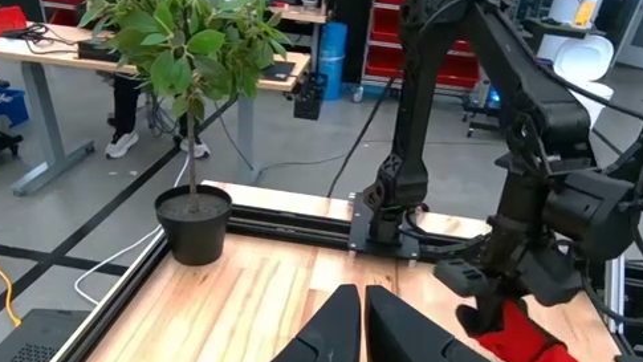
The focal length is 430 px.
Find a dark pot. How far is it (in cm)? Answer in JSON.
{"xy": [195, 230], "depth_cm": 65.7}
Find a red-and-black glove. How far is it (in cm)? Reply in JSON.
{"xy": [523, 344], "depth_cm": 52.2}
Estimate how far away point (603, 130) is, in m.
4.171
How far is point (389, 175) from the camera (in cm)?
69.4
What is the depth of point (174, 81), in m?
0.508
